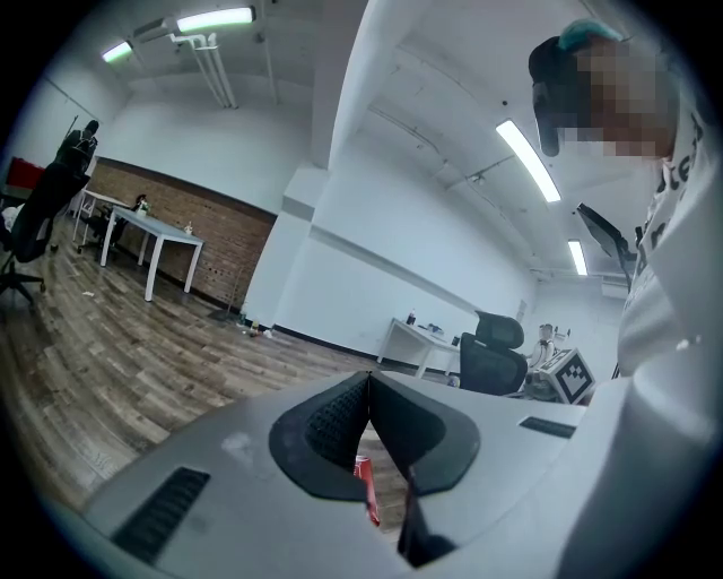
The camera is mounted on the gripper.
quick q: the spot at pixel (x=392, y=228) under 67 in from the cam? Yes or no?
No
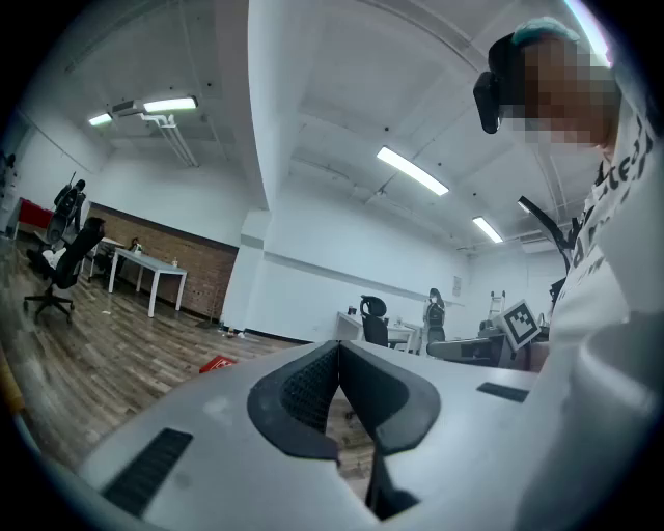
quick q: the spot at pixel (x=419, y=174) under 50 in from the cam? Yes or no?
No
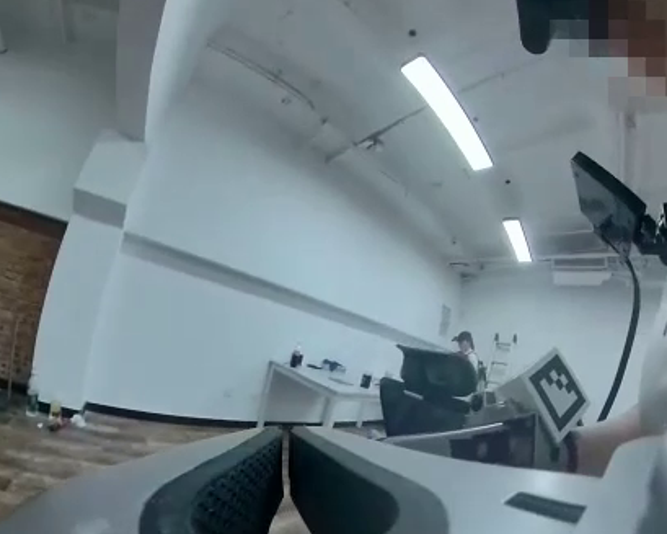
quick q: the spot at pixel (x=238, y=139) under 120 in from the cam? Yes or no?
Yes
